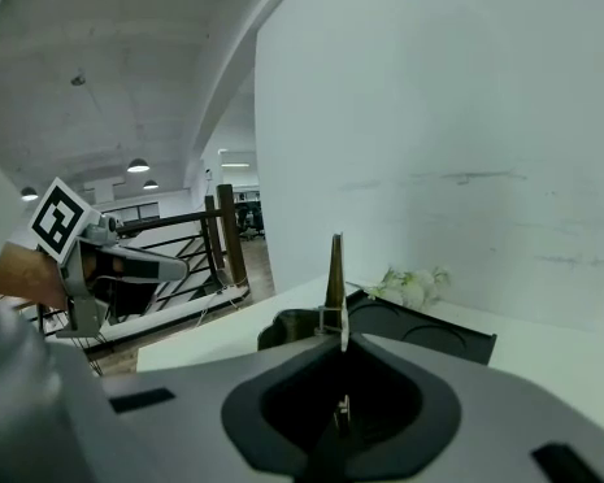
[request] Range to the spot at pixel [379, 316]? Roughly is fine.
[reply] about 28 cm
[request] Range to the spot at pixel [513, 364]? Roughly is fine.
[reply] about 16 cm
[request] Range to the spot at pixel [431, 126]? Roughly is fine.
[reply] about 32 cm
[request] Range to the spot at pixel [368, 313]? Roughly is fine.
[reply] about 30 cm
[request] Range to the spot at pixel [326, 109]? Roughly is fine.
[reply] about 57 cm
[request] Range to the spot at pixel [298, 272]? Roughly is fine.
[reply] about 93 cm
